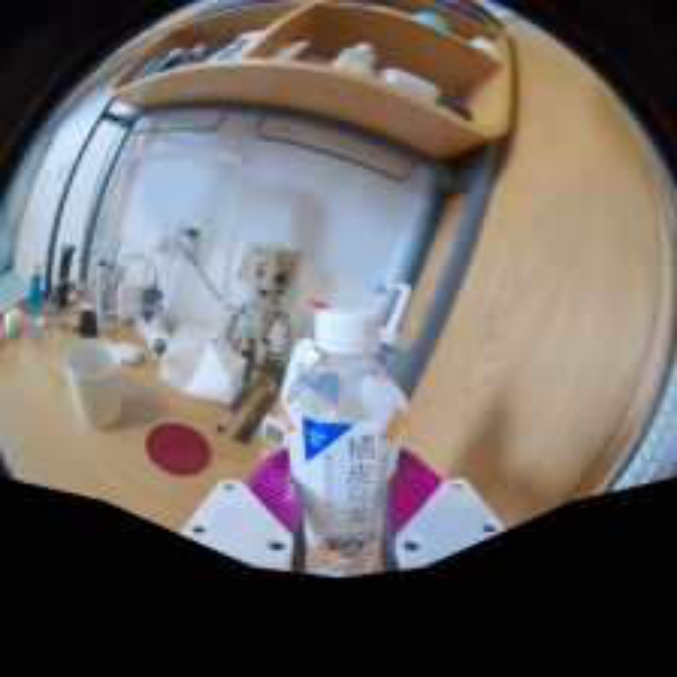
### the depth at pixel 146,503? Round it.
0.16m

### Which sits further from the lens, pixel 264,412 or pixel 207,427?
Pixel 264,412

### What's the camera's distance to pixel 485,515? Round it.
0.06m

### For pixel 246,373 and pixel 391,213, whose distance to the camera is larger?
Pixel 391,213

